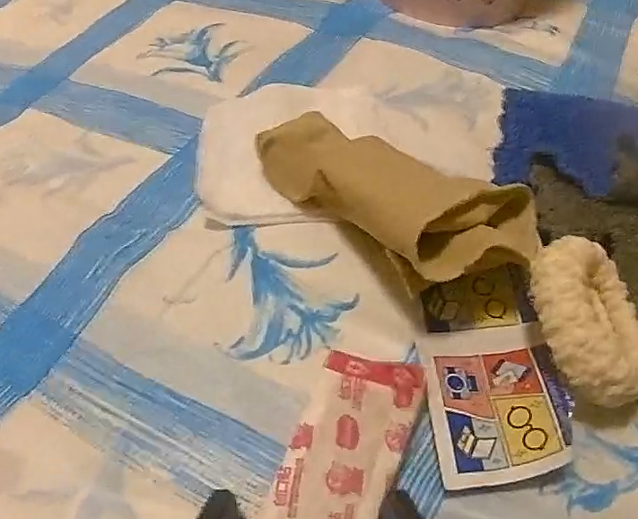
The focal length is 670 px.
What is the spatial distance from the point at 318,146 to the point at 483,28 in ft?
0.488

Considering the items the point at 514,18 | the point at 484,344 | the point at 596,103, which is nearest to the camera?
the point at 484,344

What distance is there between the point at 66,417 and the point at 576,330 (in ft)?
0.465

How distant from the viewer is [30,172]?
0.249 metres

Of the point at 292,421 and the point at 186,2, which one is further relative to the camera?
the point at 186,2

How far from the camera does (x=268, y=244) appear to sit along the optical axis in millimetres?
219

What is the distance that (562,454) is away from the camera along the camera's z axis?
159 millimetres

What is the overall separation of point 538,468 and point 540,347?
38 mm

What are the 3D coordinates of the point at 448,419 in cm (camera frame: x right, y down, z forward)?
(3.4, 4.2, 17.0)

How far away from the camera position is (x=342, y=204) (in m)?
0.209

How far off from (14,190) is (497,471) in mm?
201

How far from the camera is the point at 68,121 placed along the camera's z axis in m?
0.270

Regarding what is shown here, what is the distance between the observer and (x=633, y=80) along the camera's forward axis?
28.7 centimetres

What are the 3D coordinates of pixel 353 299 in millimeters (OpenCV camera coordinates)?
(11, 12, 204)

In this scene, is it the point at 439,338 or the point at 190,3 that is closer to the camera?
the point at 439,338

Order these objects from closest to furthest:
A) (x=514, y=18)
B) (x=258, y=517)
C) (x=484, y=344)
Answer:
(x=258, y=517) → (x=484, y=344) → (x=514, y=18)

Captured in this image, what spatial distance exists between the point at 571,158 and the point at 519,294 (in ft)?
0.203

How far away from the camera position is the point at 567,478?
0.529 ft

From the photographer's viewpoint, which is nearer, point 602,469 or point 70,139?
point 602,469

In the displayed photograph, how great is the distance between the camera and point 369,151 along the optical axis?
8.56 inches

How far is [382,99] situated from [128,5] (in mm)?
163

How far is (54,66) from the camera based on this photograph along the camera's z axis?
0.990 feet

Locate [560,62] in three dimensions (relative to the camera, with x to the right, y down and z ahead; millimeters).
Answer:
(113, -95, 293)
